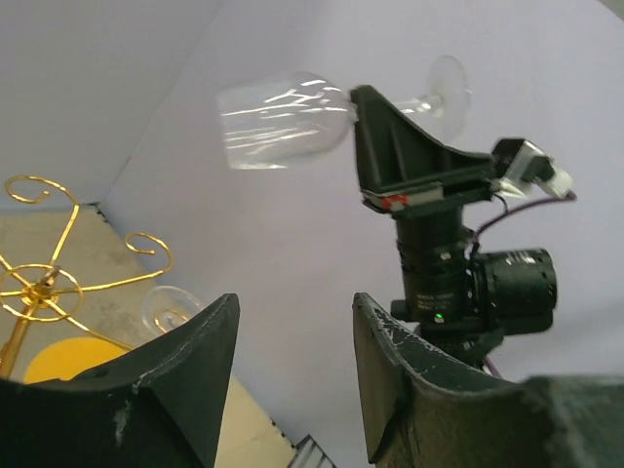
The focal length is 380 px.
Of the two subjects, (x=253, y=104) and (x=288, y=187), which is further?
(x=288, y=187)

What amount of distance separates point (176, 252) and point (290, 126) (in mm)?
660

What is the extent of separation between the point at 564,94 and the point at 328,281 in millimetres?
505

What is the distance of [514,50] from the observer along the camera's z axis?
60.4cm

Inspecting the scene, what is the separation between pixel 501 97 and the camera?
0.622m

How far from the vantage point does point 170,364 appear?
8.0cm

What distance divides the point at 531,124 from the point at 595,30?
0.154 metres

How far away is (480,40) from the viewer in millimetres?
614

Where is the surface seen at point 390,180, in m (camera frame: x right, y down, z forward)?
(0.057, -0.044, 0.295)

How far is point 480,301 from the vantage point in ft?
1.041

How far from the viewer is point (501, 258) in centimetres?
31.5

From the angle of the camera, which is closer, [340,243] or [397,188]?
[397,188]

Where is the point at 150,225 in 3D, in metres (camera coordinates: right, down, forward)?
(-0.389, -0.027, 0.885)

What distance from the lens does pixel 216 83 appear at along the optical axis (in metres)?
0.782

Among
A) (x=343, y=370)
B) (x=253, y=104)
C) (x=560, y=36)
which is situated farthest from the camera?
(x=343, y=370)

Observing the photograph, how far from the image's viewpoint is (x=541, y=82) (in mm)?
603

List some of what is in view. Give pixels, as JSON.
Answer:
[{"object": "wine glass", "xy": [284, 119]}]

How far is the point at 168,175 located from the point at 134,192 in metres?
0.113
